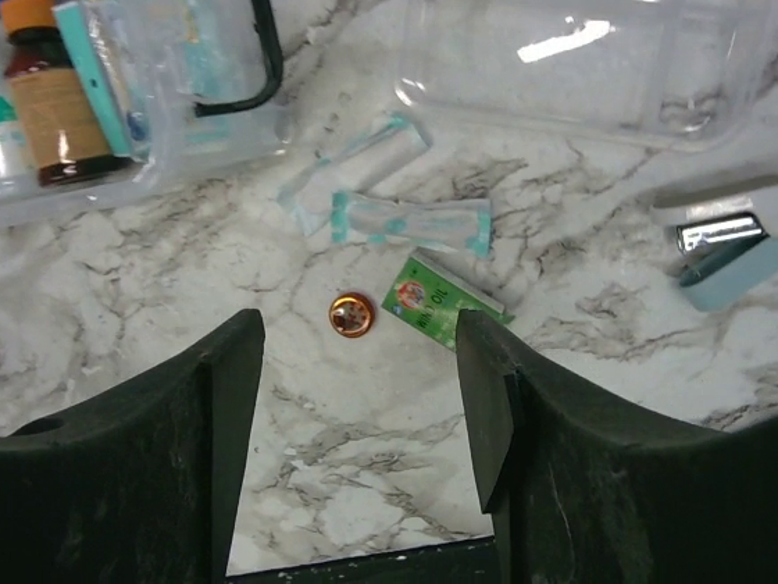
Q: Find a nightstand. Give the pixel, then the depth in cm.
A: No nightstand in view, so I can't say.
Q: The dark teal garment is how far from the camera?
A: The camera can't see the dark teal garment from here.
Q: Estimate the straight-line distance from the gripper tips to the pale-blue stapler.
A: Estimated at 18.8 cm.
